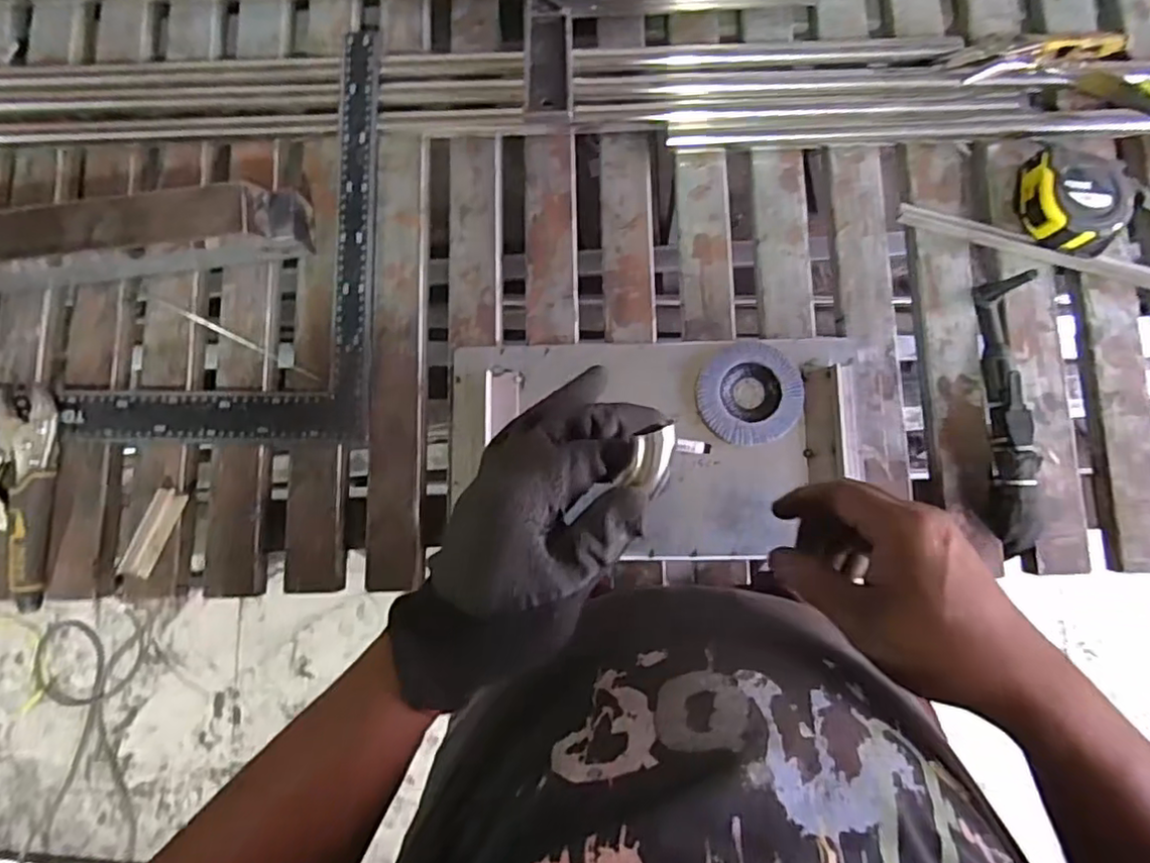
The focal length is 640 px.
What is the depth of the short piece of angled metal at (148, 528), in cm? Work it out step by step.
Edges: (176, 488), (127, 579)
Real size parallel to the image plane ≈ 9.7 cm
Size in the image = √((176 - 127)² + (579 - 488)²) = 103 px
Distance from the camera = focal length × real size / size in the image = 640 × 9.7 / 103 = 60.3 cm
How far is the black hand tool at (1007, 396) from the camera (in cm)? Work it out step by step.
Edges: (1004, 278), (1009, 559)
Real size parallel to the image plane ≈ 25.7 cm
Size in the image = √((1009 - 1004)² + (559 - 278)²) = 281 px
Distance from the camera = focal length × real size / size in the image = 640 × 25.7 / 281 = 58.5 cm
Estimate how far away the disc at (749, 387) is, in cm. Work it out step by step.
Edges: (695, 394), (804, 394)
Real size parallel to the image plane ≈ 10.3 cm
Size in the image = 804 - 695 = 109 px
Distance from the camera = focal length × real size / size in the image = 640 × 10.3 / 109 = 60.5 cm
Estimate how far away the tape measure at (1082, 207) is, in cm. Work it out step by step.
Edges: (1013, 200), (1136, 200)
Real size parallel to the image plane ≈ 11.5 cm
Size in the image = 1136 - 1013 = 123 px
Distance from the camera = focal length × real size / size in the image = 640 × 11.5 / 123 = 59.8 cm
